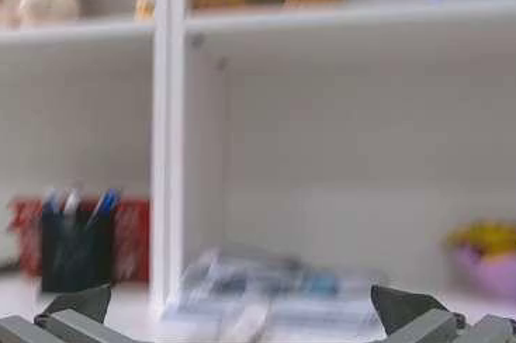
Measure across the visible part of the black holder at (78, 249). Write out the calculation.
Actual span ~ 8.6 cm
Edges: (41, 249), (113, 249)
Apparent span = 113 - 41 = 72 px
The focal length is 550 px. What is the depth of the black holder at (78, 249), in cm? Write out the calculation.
Depth = focal length * actual span / apparent span = 550 * 8.6 / 72 = 65.7 cm
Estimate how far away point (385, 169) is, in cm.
82.9
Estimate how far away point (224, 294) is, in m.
0.608
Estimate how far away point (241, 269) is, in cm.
64.1
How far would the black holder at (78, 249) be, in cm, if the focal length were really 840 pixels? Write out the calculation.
Depth = focal length * actual span / apparent span = 840 * 8.6 / 72 = 100.3 cm
